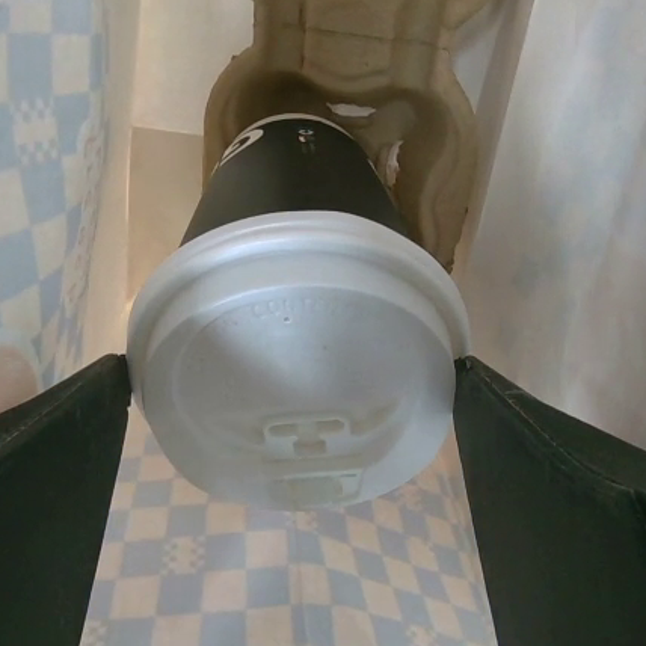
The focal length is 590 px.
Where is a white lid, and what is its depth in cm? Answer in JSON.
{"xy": [299, 338], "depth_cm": 12.9}
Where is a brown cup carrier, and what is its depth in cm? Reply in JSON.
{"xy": [359, 9], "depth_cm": 21.7}
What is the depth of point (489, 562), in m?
0.118
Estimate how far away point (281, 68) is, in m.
0.230
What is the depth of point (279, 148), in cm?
18.9
